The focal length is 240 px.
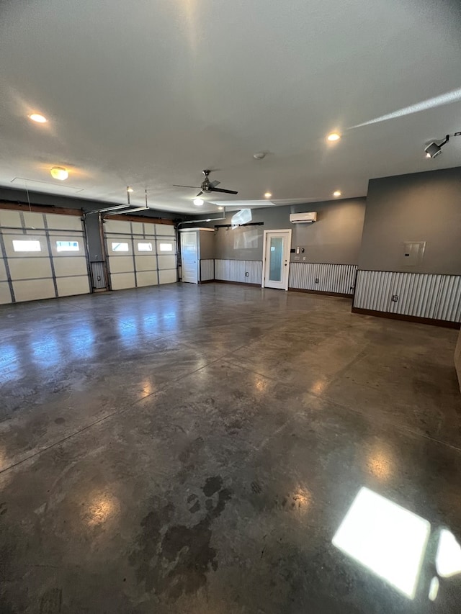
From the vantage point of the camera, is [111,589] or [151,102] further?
[151,102]

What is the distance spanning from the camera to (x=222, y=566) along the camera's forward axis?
44.1 inches

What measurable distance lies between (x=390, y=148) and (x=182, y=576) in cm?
470

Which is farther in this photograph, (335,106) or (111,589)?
(335,106)

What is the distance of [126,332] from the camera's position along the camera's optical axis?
4223 mm

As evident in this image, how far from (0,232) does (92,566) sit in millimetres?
7591

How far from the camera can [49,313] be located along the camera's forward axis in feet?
17.6

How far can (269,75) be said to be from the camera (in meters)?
1.92

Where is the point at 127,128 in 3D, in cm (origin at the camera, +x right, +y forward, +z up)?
(-118, 278, 205)

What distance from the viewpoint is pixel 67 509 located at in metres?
1.36

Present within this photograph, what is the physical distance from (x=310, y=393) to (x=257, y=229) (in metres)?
7.10

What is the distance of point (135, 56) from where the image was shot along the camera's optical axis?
1748 millimetres

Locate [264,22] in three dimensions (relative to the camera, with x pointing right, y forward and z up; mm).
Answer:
(208, 1480, 1734)

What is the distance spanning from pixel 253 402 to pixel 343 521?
1102 millimetres

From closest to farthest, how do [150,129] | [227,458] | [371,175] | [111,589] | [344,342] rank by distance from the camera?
[111,589] < [227,458] < [150,129] < [344,342] < [371,175]

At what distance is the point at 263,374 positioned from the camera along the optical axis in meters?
2.81

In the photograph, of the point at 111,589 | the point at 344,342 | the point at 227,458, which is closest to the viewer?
the point at 111,589

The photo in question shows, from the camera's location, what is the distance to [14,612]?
97 centimetres

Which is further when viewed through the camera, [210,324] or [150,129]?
[210,324]

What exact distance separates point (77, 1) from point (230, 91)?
116cm

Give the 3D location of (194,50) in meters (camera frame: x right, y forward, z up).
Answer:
(-0.25, 1.70, 1.80)

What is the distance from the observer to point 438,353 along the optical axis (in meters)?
3.41

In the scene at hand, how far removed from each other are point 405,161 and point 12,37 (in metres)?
4.77
